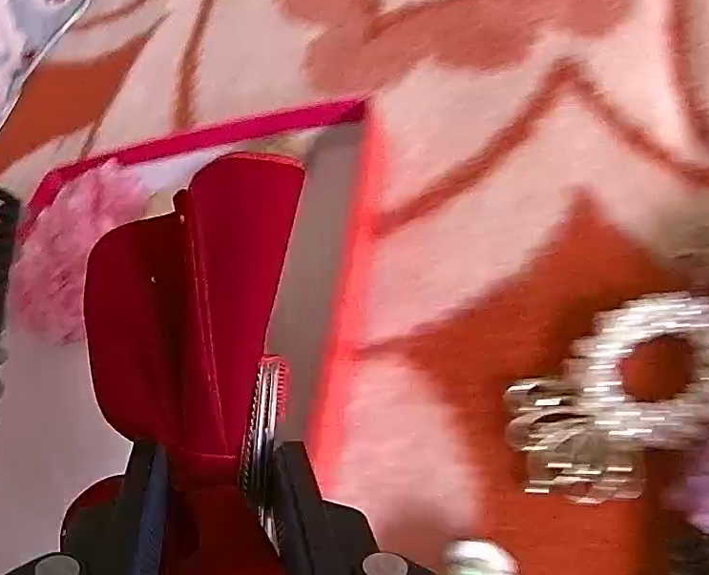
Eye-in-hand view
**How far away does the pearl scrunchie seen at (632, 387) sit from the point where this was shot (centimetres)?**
I'd say 18.8 centimetres.

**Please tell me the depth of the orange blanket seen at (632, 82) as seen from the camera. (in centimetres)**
I'd say 25.2 centimetres.

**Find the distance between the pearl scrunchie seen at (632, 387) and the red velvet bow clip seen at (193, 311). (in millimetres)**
It's about 153 millimetres.

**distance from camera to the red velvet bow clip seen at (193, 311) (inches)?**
Roughly 4.5 inches from the viewpoint.

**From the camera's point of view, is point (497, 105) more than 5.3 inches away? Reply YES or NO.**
YES

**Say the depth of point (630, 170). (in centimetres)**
Roughly 23.3 centimetres.

